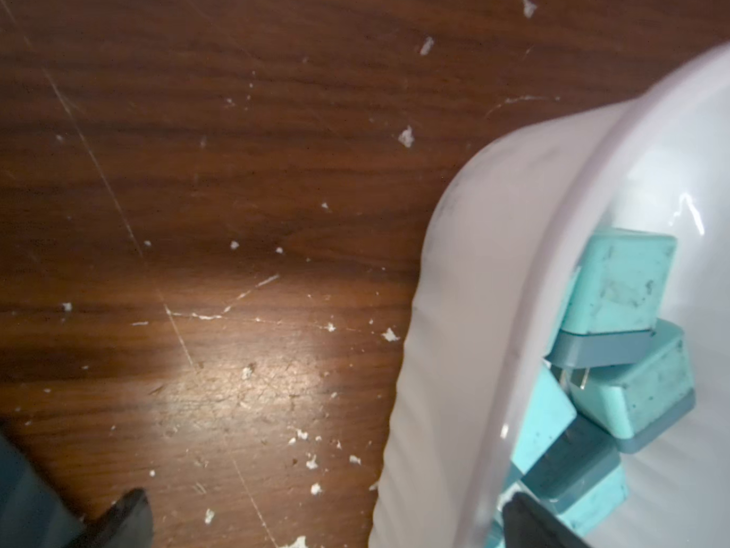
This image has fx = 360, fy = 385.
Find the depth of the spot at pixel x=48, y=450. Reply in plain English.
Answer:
It's 102 mm away.
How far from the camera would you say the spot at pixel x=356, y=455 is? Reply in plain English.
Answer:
It's about 152 mm away.
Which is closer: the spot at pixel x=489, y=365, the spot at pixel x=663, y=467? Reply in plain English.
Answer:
The spot at pixel x=489, y=365, it seems.
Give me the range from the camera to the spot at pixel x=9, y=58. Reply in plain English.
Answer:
About 74 mm.
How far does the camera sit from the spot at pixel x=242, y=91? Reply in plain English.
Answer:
96 mm or so.
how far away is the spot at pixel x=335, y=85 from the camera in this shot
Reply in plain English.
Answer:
I'd estimate 106 mm.
